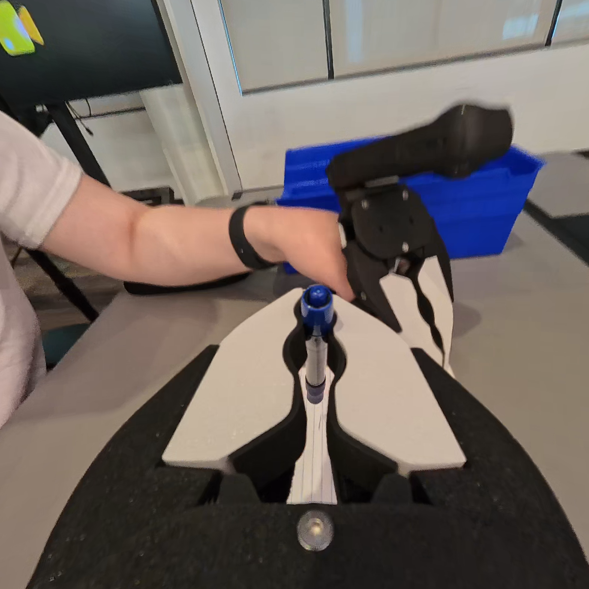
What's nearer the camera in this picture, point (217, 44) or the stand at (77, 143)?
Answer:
stand at (77, 143)
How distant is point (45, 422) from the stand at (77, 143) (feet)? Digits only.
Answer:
5.8
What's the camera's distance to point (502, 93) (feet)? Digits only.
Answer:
7.5
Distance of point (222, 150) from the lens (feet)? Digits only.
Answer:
8.3
